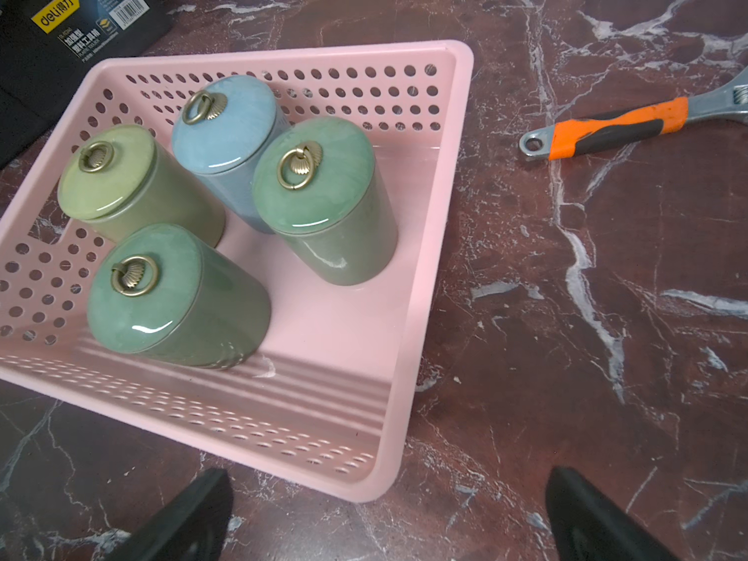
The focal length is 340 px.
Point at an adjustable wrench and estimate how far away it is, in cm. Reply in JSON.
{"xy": [747, 100], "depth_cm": 24.0}
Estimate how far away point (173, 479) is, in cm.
25.3
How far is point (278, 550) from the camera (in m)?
0.22
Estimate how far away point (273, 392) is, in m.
0.26
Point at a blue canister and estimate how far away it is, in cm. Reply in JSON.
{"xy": [231, 120], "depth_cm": 22.3}
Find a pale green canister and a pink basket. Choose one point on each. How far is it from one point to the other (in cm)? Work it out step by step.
Pale green canister: at (124, 187), depth: about 23.1 cm
Pink basket: at (303, 415), depth: about 24.5 cm
Offset across the image: about 19.3 cm
Depth offset = 24.5 - 23.1 = 1.4 cm
Straight-line distance = sqrt(offset across the image^2 + depth offset^2) = sqrt(19.3^2 + 1.4^2) = 19.4 cm
